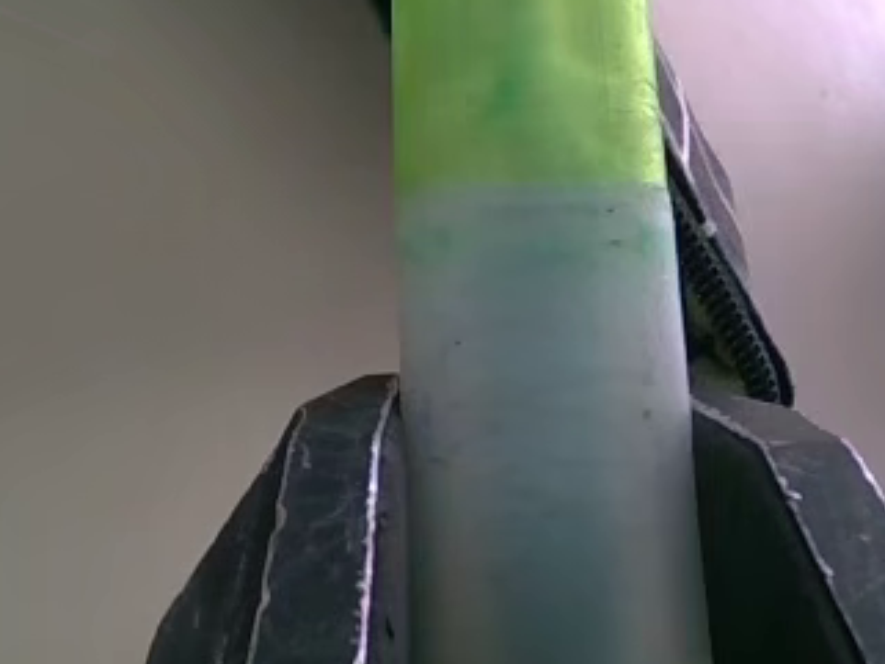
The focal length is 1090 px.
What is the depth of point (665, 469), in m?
0.084
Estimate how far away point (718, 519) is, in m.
0.081
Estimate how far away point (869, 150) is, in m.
0.322
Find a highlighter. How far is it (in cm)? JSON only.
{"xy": [536, 378], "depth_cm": 8.4}
